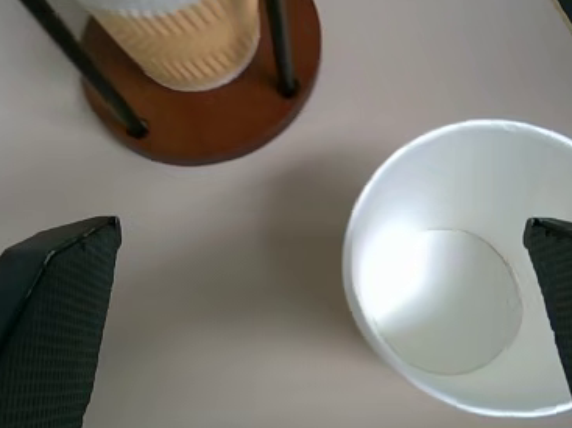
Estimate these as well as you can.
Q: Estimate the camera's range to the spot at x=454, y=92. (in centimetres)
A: 26.1 centimetres.
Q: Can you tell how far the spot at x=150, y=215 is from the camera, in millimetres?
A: 259 millimetres.
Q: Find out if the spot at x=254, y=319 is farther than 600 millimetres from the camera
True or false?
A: False.
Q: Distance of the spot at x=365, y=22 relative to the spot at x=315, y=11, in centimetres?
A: 2.3 centimetres.
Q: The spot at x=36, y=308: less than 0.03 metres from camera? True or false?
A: False.
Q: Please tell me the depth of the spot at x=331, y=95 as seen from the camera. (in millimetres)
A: 265 millimetres.
